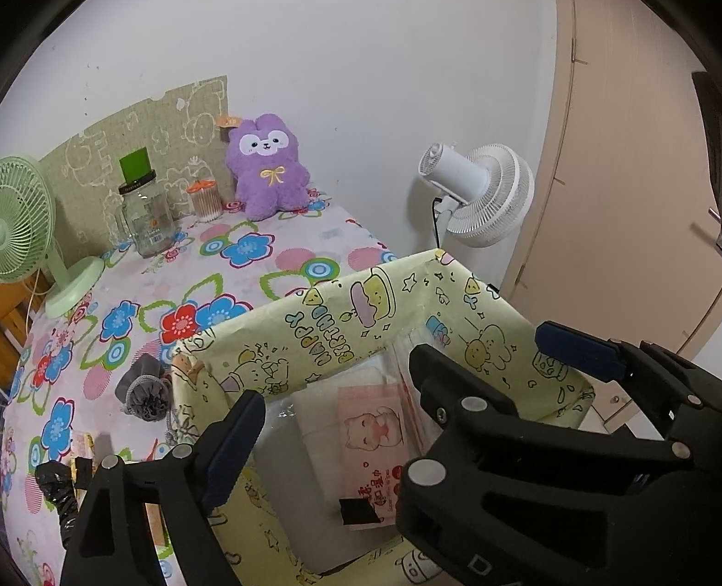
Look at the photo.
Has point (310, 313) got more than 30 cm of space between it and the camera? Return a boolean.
False
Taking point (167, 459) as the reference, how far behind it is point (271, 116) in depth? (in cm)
40.7 cm
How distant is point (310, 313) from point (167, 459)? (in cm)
11.8 cm
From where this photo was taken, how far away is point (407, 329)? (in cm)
22.9 cm
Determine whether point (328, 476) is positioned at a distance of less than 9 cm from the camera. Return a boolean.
False
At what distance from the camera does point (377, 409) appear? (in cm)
16.6 cm
